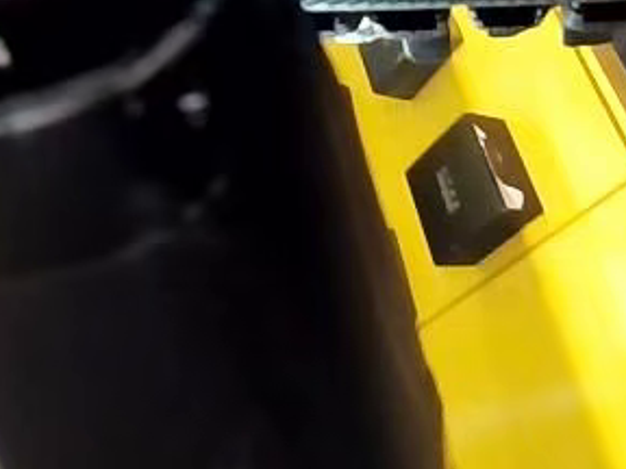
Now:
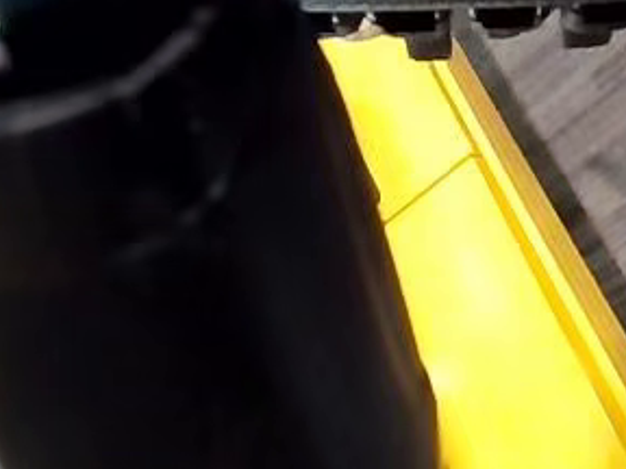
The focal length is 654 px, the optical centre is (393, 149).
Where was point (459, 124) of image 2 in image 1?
[624, 145]
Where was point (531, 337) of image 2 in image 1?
out of view
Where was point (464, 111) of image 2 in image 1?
out of view
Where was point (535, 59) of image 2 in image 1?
out of view
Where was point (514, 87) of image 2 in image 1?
out of view
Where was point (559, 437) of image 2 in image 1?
out of view
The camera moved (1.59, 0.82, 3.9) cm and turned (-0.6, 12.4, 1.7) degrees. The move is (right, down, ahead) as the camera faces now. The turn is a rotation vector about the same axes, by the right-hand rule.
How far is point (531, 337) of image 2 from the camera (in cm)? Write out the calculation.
Match in image 1: out of view, so can't triangulate
Depth by eye: about 46.0 cm
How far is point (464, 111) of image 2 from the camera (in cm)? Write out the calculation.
Match in image 1: out of view, so can't triangulate
Depth by eye: about 50.9 cm
